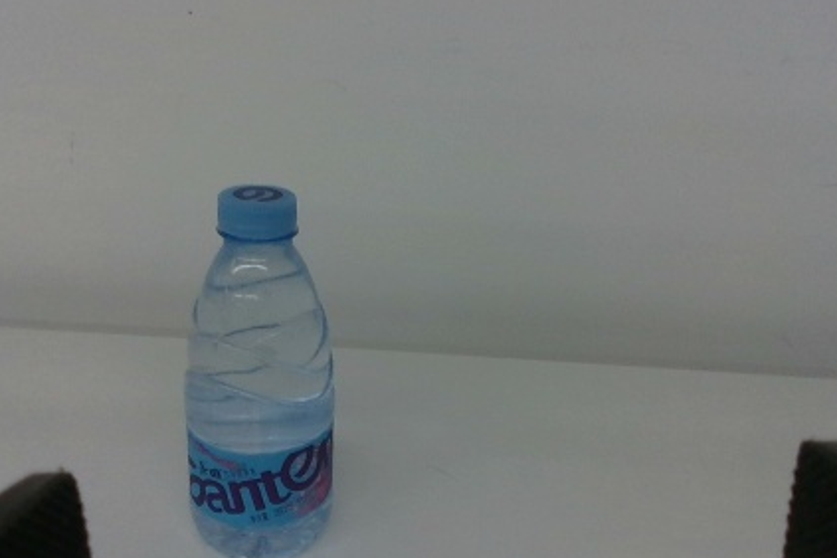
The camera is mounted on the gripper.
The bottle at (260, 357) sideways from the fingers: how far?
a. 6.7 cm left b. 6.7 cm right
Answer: a
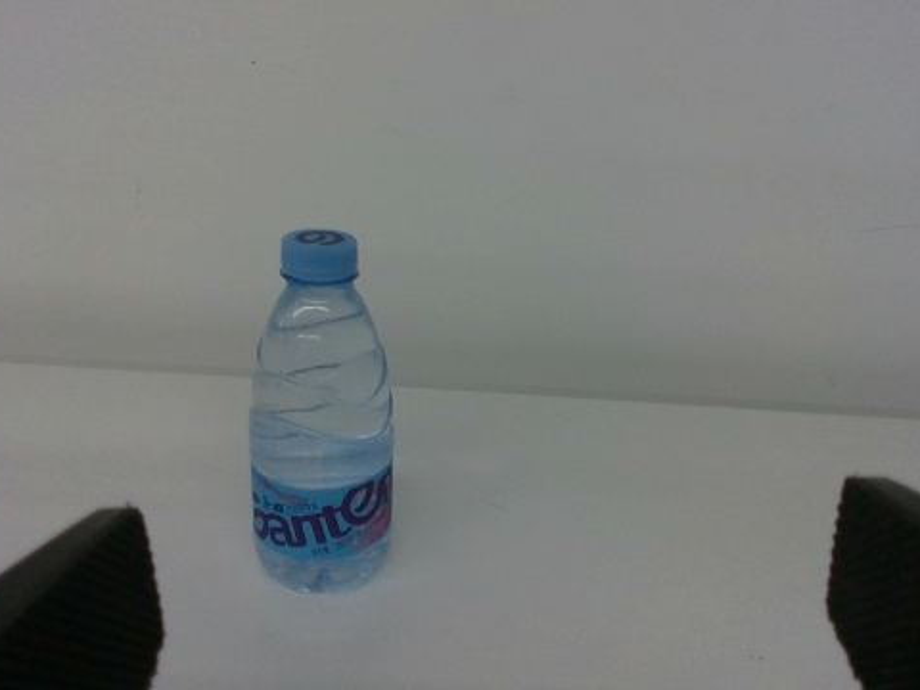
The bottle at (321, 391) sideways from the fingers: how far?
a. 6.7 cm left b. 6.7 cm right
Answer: a
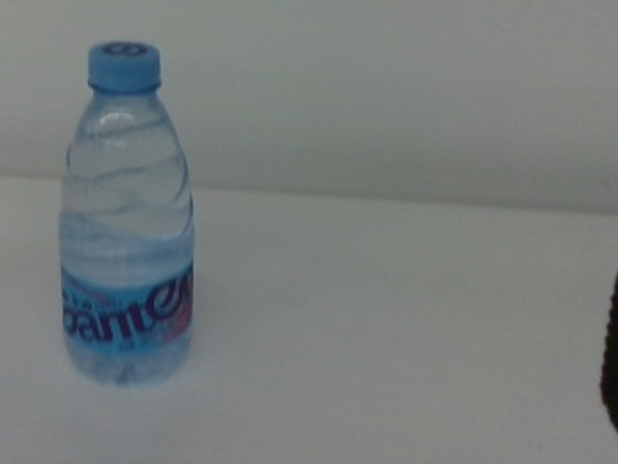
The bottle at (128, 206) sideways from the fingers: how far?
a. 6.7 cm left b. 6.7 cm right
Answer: a
